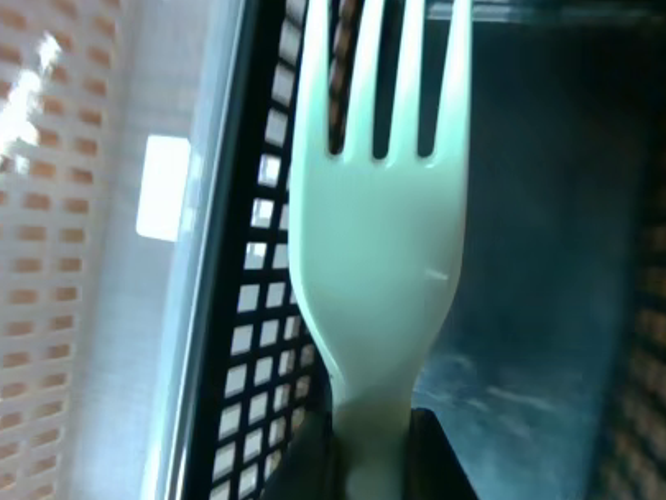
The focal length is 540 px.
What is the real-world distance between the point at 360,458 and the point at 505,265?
4.91 inches

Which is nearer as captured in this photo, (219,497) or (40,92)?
(219,497)

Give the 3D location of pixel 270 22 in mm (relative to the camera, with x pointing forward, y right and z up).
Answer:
(144, -16, 61)

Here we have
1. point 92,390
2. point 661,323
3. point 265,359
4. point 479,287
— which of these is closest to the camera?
point 661,323

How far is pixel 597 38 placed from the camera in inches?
7.05

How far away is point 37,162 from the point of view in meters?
0.235

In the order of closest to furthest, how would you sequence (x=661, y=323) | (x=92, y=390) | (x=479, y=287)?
(x=661, y=323) → (x=479, y=287) → (x=92, y=390)

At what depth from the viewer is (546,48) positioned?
0.185m

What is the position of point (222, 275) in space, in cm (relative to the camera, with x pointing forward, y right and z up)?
(14.5, -2.9, -0.7)

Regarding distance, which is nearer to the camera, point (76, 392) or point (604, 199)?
point (604, 199)

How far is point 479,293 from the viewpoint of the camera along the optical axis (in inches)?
7.59

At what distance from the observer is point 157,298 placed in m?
0.250

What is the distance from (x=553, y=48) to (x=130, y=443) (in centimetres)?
24.8

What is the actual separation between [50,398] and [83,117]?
5.30 inches

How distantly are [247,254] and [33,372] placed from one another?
16.2cm

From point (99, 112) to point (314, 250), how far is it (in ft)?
0.702

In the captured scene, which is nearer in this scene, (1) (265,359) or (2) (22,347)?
(1) (265,359)

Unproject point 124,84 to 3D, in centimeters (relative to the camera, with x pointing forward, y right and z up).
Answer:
(25.6, -9.7, 7.7)

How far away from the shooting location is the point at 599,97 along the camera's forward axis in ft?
0.587

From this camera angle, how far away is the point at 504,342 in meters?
0.189

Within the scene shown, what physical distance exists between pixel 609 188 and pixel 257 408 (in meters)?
0.139

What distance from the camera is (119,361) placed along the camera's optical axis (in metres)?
0.258

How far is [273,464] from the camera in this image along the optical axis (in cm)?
18.8
